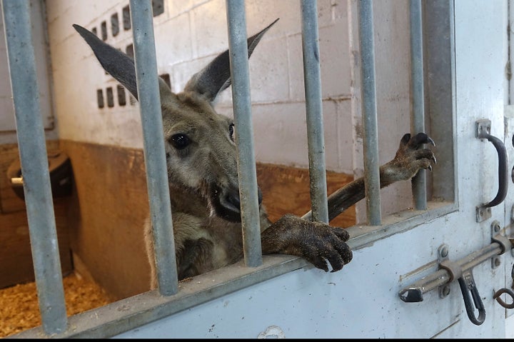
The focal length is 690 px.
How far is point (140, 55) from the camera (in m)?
0.89
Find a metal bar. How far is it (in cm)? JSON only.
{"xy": [446, 275], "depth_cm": 115.0}
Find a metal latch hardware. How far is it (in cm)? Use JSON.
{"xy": [460, 274], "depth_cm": 116.0}
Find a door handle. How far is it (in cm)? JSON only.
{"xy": [501, 169], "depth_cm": 120.2}
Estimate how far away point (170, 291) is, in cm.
90.4
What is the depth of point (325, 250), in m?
0.98
